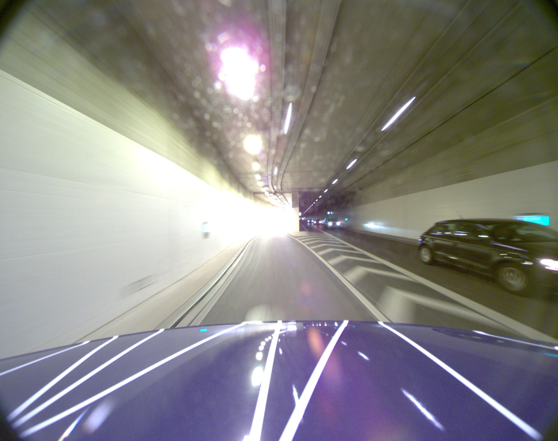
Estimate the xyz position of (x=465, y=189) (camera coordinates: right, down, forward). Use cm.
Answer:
(834, -148, 884)

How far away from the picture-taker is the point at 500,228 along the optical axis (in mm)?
7278

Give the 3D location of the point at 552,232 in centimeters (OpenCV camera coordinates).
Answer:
(805, 28, 579)

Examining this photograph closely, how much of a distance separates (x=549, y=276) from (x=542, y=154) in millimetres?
4874

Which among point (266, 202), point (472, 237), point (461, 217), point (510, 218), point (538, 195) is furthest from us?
point (266, 202)

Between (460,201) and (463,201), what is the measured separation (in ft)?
0.49

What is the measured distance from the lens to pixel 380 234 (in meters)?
18.1

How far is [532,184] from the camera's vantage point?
627 centimetres

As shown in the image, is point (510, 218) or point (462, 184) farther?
point (462, 184)

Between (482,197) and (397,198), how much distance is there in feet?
23.0

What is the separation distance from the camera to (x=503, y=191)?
23.6ft

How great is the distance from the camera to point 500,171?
24.0 ft

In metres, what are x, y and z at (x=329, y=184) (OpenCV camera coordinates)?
(4.45, -3.41, 17.70)

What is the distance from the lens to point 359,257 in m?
9.13

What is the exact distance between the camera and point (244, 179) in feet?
53.1

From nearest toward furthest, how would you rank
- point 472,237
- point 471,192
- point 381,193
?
point 472,237, point 471,192, point 381,193

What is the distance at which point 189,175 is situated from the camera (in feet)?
19.7

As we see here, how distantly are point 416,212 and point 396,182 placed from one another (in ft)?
11.9

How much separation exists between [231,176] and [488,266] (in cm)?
1308

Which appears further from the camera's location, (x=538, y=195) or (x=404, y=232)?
(x=404, y=232)

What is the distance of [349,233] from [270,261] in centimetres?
1817

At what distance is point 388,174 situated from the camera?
1406cm
